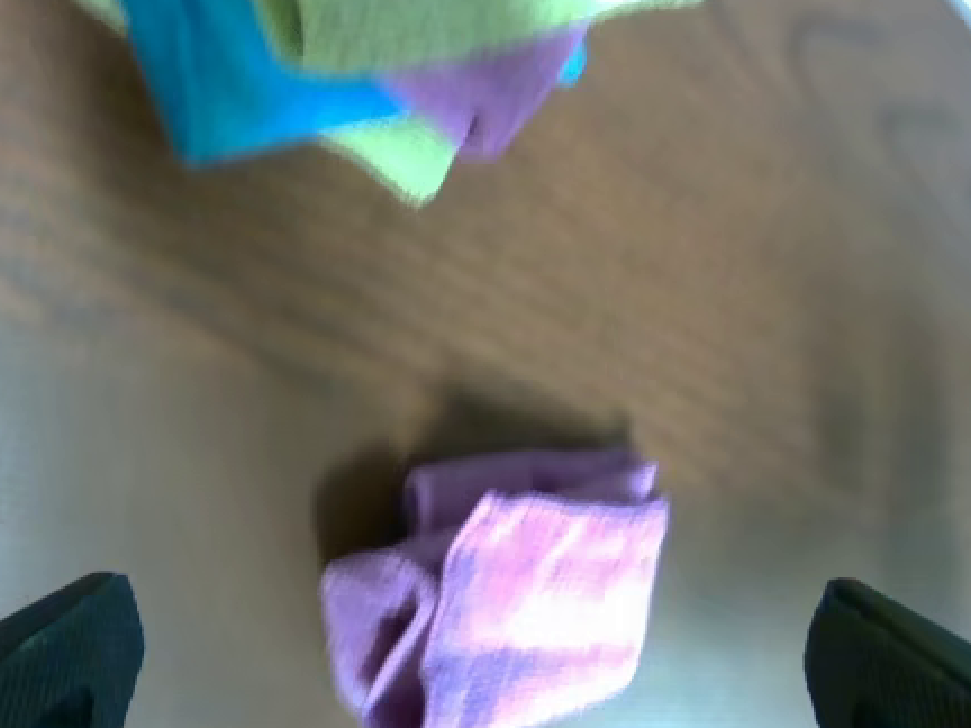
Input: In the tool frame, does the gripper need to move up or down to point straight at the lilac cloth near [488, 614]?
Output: down
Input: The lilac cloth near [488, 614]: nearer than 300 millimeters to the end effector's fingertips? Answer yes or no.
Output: yes
